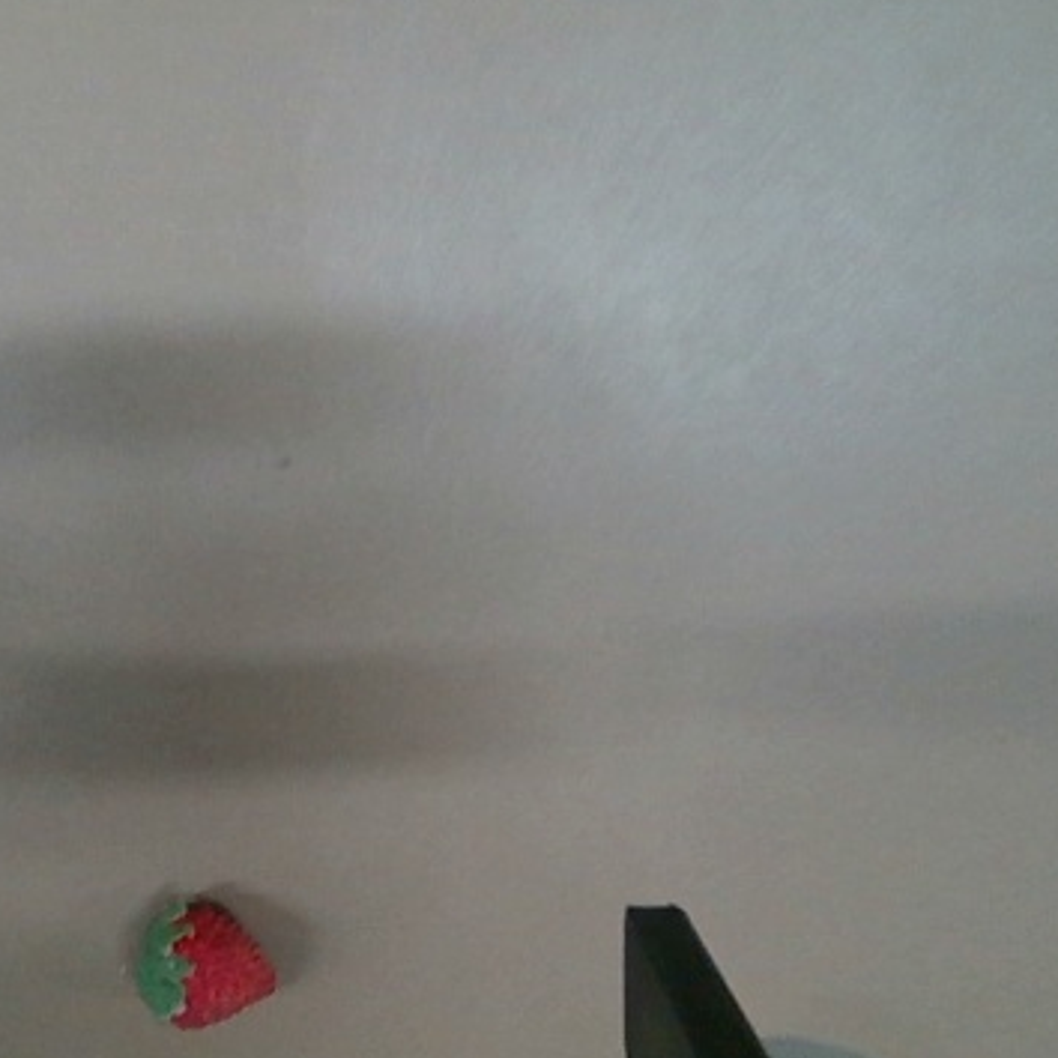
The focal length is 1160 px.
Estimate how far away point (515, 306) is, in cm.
29.1
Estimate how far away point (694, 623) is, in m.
0.302
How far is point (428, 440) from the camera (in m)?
0.298
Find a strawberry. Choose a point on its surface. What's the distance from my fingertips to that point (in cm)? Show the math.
Where the fingertips would meet: at (287, 930), depth ≈ 16.4 cm
Strawberry: at (207, 969), depth ≈ 31.0 cm
Ahead = object depth - fingertip depth = 31.0 - 16.4 = 14.6 cm
Right of the fingertips ≈ -3.1 cm
Down from the fingertips ≈ 6.4 cm
Distance = √(ahead² + right² + down²) = √(14.6² + (-3.1)² + 6.4²) = 16.2 cm
